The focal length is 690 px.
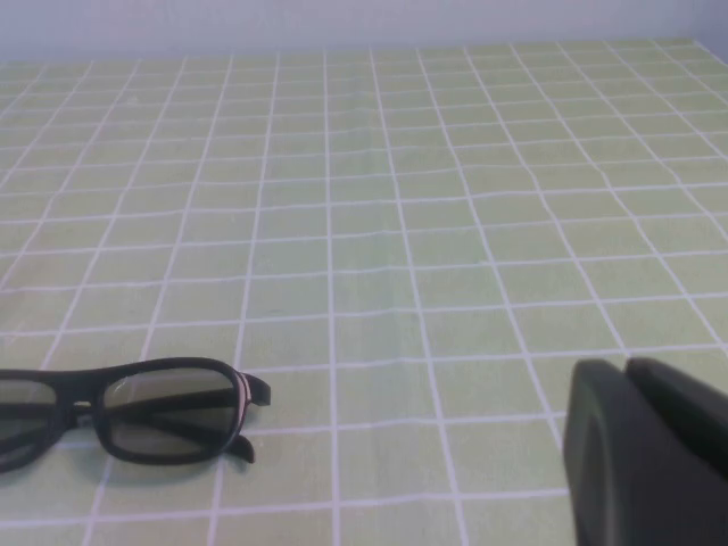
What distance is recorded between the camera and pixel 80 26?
2.400 feet

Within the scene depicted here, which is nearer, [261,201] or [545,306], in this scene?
[545,306]

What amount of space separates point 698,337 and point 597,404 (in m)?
0.319

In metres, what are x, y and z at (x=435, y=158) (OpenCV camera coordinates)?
(0.059, -0.104, 0.553)

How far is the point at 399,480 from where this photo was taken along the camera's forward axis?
0.302 m

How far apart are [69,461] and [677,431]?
0.298 m

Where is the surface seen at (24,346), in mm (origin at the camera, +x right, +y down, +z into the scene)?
(-185, 32, 381)

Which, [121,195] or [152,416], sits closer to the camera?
[152,416]

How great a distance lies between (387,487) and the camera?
0.300 meters

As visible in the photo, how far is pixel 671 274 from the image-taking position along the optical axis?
419 mm

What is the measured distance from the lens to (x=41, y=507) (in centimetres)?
29.7

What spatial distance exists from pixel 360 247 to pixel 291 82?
0.308 meters

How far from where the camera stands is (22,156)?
0.575 m

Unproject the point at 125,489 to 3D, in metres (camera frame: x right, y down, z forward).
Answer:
(-0.103, 0.088, 0.303)

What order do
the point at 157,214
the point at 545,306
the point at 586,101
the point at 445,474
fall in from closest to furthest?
the point at 445,474
the point at 545,306
the point at 157,214
the point at 586,101

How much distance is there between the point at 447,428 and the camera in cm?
32.5

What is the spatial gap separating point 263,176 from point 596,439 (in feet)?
1.563

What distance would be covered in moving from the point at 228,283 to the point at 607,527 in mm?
387

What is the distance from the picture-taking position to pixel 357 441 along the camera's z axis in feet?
1.050

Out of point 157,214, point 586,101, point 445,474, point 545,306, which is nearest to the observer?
point 445,474

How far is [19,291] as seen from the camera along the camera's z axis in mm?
422

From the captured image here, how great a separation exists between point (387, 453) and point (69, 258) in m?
0.259

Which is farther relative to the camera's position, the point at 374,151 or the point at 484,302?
the point at 374,151
